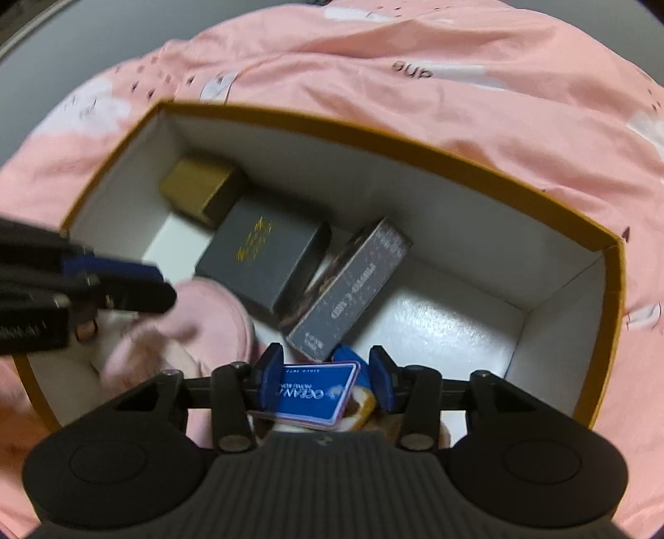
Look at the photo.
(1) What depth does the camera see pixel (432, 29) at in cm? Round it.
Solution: 28 cm
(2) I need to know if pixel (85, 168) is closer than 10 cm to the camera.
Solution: nope
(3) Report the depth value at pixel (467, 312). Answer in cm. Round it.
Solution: 20 cm
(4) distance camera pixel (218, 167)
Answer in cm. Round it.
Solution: 21 cm
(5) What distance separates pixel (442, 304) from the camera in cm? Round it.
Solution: 20 cm
